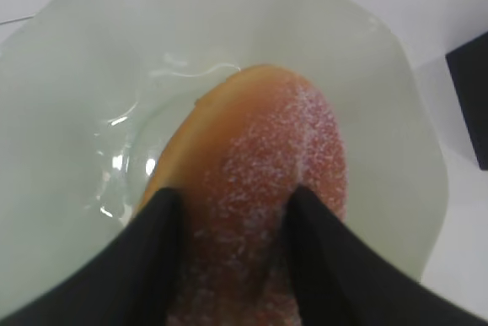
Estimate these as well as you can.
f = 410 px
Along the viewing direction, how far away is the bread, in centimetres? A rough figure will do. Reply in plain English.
It's 11 cm away.
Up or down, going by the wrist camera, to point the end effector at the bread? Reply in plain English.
Up, in the camera frame.
